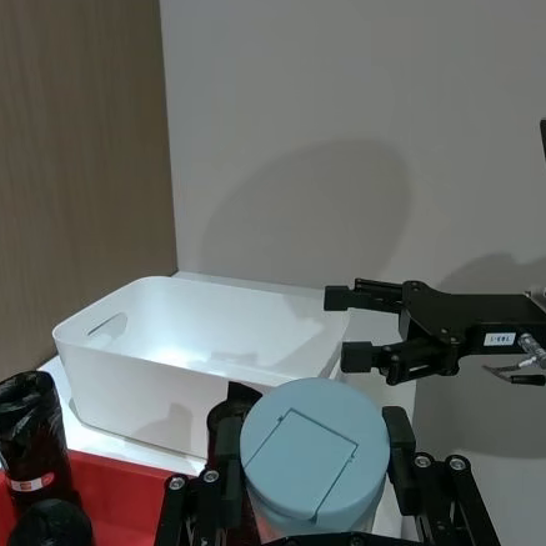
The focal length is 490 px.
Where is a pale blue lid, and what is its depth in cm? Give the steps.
Pixel: (314, 436)
Edges: (243, 458), (389, 451)
Apparent size = sqrt((389 - 243)**2 + (458 - 451)**2) = 146 px
True size ~ 4.8 cm
Depth = focal length * true size / apparent size = 490 * 4.8 / 146 = 16.1 cm
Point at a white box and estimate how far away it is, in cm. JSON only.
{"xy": [211, 342], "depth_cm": 68.3}
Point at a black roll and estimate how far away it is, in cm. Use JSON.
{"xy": [23, 405], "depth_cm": 33.3}
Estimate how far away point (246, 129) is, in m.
0.869
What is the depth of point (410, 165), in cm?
81.1
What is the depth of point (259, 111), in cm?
85.3
